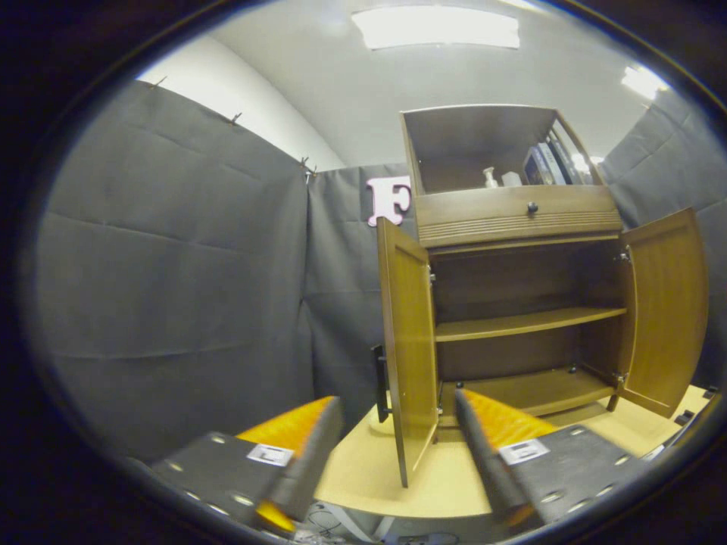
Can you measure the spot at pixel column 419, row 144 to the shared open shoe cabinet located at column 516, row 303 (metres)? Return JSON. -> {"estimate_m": 0.855}
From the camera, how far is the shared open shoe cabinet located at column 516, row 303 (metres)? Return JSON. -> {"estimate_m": 0.799}
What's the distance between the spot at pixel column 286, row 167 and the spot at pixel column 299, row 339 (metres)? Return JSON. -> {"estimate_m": 1.075}
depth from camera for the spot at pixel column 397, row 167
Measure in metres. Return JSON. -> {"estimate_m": 1.391}
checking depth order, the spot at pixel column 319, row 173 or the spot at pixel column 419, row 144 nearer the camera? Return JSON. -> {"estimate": "spot at pixel column 419, row 144"}
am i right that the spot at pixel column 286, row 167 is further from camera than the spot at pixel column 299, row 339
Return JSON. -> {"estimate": true}
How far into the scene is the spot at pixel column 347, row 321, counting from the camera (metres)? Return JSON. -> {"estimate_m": 1.176}
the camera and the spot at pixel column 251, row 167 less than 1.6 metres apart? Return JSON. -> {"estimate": true}
